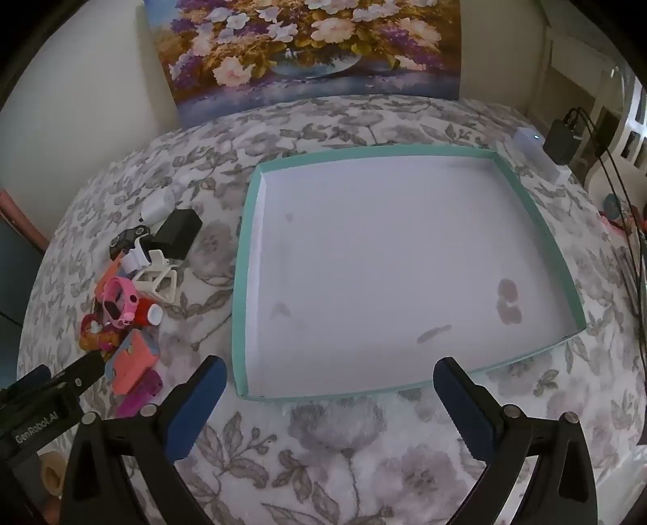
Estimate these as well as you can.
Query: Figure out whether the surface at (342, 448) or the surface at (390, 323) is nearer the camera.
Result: The surface at (342, 448).
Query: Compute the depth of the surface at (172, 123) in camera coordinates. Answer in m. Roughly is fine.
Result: 0.45 meters.
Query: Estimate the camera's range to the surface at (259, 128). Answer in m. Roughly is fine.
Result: 0.34 meters.
